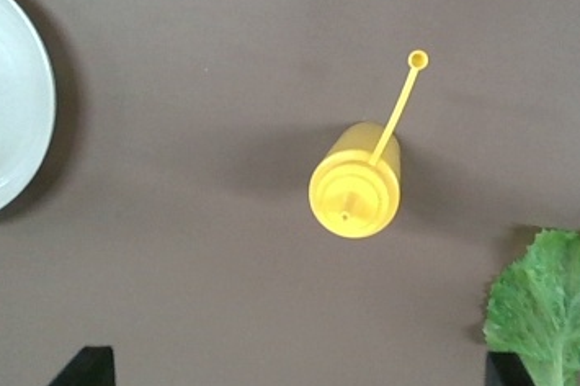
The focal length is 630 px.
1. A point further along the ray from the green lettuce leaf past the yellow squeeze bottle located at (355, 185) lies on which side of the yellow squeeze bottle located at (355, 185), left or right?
left
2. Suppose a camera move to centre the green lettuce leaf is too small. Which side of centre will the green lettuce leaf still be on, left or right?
right
